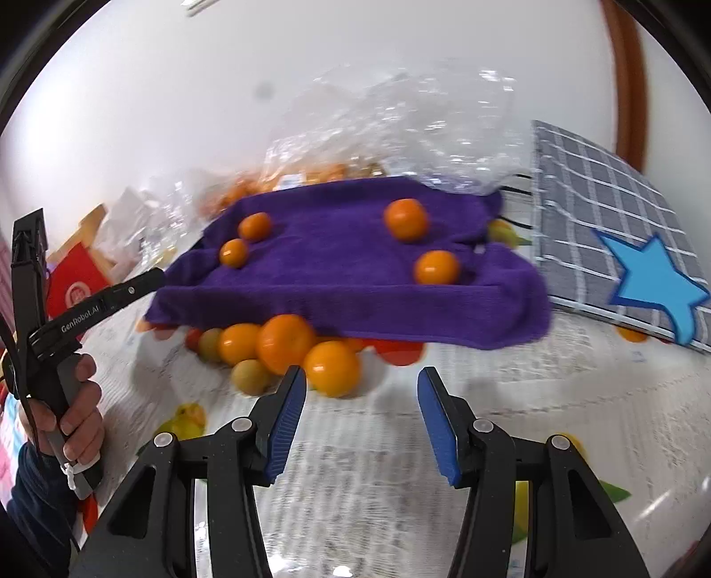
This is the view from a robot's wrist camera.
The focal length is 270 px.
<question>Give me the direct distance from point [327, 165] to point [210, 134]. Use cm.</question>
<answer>32.5</answer>
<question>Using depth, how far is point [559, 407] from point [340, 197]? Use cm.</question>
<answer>32.5</answer>
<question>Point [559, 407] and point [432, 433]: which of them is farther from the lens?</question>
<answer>point [559, 407]</answer>
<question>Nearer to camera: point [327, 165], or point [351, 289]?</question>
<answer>point [351, 289]</answer>
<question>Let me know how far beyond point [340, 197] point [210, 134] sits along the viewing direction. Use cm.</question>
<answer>12.1</answer>
